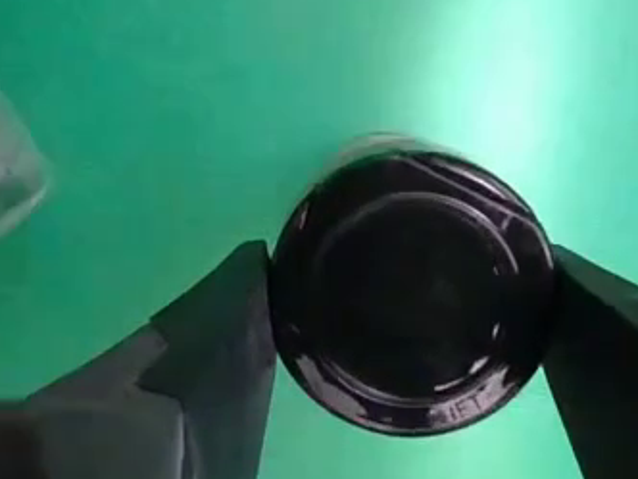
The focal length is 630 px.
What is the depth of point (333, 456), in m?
0.25
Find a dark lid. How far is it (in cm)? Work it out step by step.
Location: (412, 254)
Edges: (411, 151), (411, 433)
Size in pixels = 433 - 151 = 282 px
Actual size ≈ 4.4 cm
Depth = focal length * actual size / size in pixels = 630 * 4.4 / 282 = 9.8 cm
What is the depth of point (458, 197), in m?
0.10
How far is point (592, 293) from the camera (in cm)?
8.3
